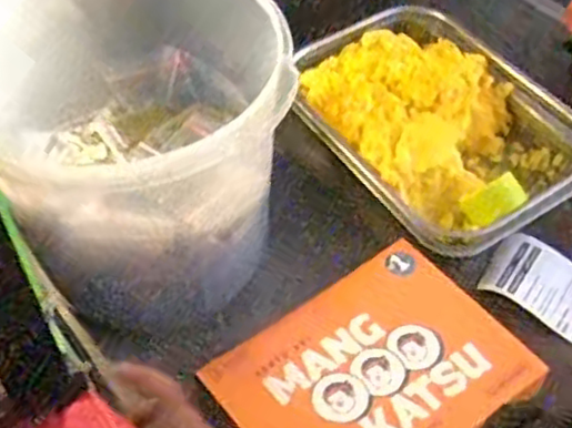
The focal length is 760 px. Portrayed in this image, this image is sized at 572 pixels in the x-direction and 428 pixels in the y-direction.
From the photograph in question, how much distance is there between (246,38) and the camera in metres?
0.63

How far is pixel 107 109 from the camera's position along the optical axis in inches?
27.23

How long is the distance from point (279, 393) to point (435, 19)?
1.557 ft

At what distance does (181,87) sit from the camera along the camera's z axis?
0.70 metres

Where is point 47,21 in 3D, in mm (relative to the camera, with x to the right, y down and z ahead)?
(-205, -166, 676)

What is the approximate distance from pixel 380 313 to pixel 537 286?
159 millimetres

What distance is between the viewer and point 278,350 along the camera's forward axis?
589 mm

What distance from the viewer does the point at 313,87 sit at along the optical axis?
2.533ft

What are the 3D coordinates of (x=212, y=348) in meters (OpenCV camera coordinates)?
(-0.060, 0.112, 0.636)

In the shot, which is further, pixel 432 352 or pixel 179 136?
pixel 179 136

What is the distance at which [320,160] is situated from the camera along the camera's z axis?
756mm

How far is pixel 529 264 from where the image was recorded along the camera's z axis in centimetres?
67.4

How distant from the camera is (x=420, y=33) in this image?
83.8cm

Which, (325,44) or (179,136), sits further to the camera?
(325,44)

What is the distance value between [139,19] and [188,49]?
4.9 centimetres

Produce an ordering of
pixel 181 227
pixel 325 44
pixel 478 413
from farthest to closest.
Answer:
1. pixel 325 44
2. pixel 181 227
3. pixel 478 413

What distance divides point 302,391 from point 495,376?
0.15 meters

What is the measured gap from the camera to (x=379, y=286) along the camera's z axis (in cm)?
62.8

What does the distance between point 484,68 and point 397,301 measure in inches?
11.38

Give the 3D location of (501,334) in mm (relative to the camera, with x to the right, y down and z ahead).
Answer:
(173, 97, 597)

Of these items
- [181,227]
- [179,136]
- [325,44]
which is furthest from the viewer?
[325,44]

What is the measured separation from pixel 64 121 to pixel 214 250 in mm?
213

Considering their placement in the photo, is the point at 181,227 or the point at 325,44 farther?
the point at 325,44
